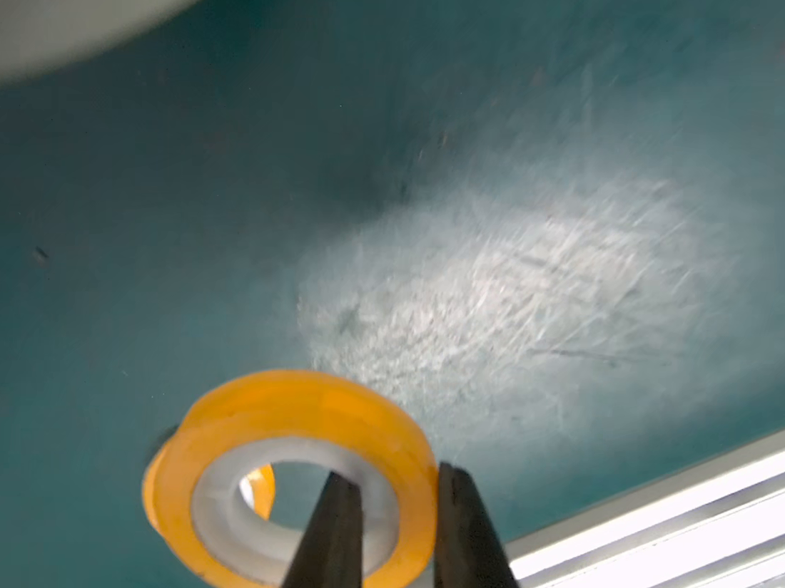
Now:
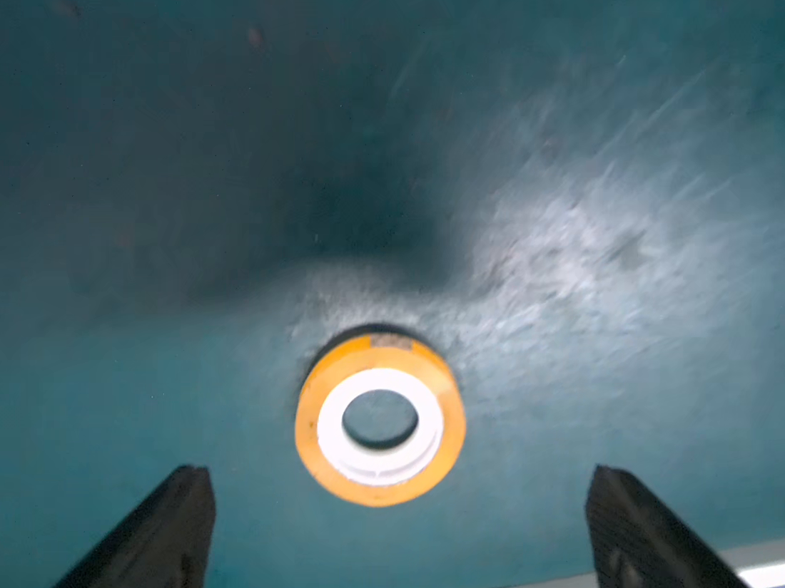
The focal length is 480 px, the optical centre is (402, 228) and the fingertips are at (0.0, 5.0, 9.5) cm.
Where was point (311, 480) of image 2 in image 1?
[198, 579]
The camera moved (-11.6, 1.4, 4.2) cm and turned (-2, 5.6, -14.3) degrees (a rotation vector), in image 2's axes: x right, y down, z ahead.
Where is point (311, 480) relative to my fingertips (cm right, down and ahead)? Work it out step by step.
Same point in image 1: (198, 579)
Lens distortion: small
Without the rotation = (198, 579) rotated by (2, -5.6, 14.3) degrees = (63, 504)
Shift in x = 63 - 311 = -248 px
Pixels from centre = 63 - 402 = -339 px
Depth = (focal length × move right - pixels from centre × move ahead) / shift = (480 × (-11.6) - (-339) × 4.2) / (-248) = (-5568 - (-1423.8)) / (-248) = -4144.2 / (-248) = 16.7 cm
Right of the camera ≈ -3.2 cm
Down from the camera ≈ 8.2 cm
From the fingertips = (right, down, depth) - fingertips = (-3.2, 8.2, 16.7) - (0.0, 5.0, 9.5) = (-3.2, 3.2, 7.2) cm
Is that point where the fingertips would close? no
